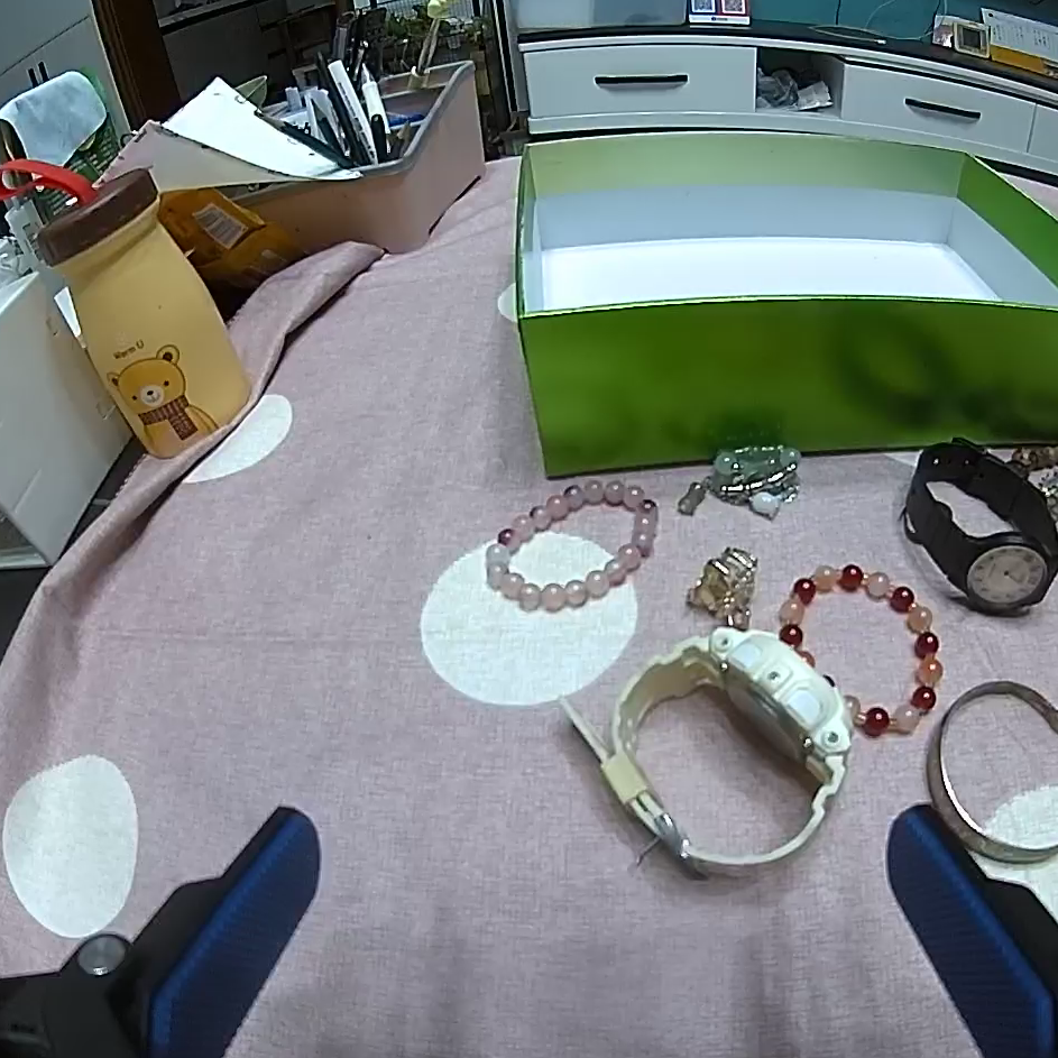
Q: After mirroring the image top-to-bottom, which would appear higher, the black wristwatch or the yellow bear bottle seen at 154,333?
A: the black wristwatch
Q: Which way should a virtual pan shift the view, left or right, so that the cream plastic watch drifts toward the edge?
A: left
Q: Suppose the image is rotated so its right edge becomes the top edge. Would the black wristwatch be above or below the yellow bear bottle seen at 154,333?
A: above
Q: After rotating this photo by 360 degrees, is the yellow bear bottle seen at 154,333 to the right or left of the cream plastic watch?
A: left
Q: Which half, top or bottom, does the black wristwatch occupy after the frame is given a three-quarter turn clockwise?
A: top
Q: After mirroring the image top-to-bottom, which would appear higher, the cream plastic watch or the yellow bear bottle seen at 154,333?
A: the cream plastic watch
